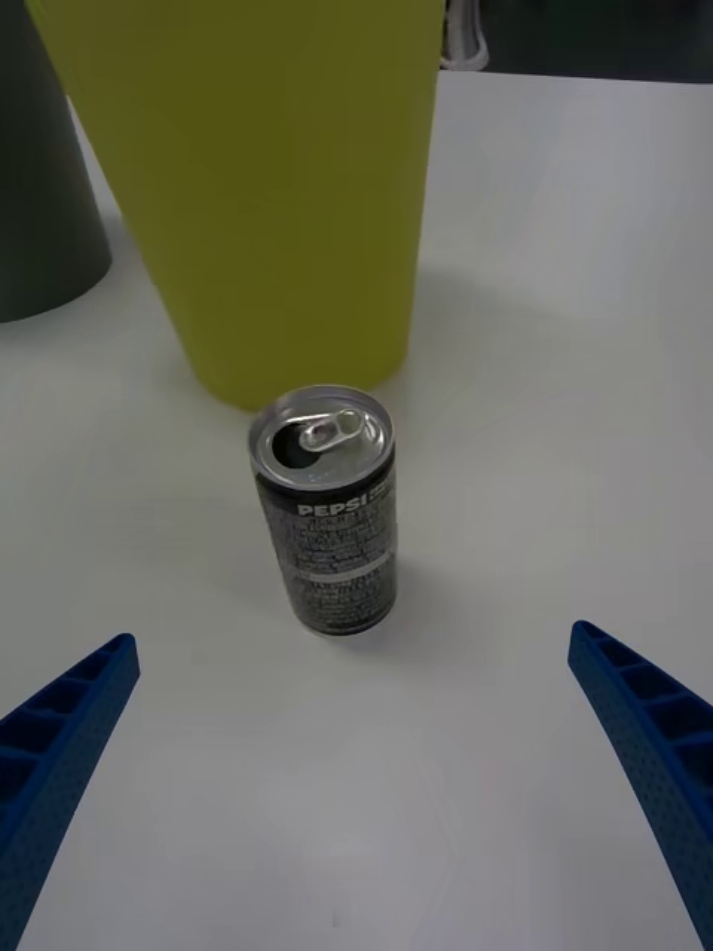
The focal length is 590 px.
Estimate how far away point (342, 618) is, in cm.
25.1
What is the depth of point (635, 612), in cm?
26.3
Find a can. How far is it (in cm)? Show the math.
Position in the image: (330, 520)
Opposite edges: (263, 512), (395, 509)
Size in the image = √((395 − 263)² + (512 − 509)²) = 132 px
Actual size ≈ 4.9 cm
Depth = focal length × actual size / size in the image = 590 × 4.9 / 132 = 21.9 cm
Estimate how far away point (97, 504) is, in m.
0.328
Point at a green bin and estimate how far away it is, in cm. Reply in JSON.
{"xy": [268, 193], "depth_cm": 26.1}
